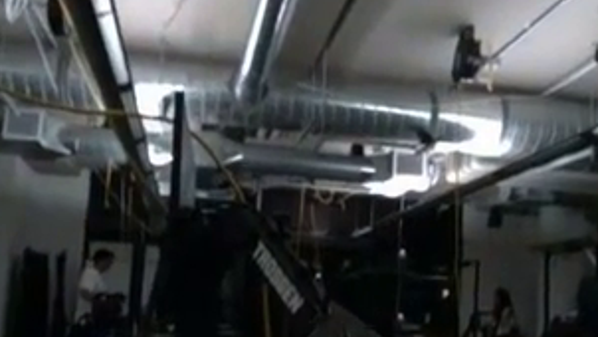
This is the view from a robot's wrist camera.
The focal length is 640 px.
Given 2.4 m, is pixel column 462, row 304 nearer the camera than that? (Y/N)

N.

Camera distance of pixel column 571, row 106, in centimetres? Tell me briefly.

Pixel column 571, row 106 has a depth from the camera of 461.4 cm.

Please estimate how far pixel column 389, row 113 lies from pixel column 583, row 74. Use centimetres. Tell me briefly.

The Euclidean distance from pixel column 389, row 113 to pixel column 583, row 74 measures 126.2 cm.

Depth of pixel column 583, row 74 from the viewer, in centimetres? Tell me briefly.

Pixel column 583, row 74 has a depth from the camera of 428.3 cm.

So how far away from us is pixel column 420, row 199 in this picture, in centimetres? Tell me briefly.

In camera coordinates, pixel column 420, row 199 has a depth of 517.7 cm.

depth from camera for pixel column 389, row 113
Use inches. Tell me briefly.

Pixel column 389, row 113 is at a depth of 176.1 in.

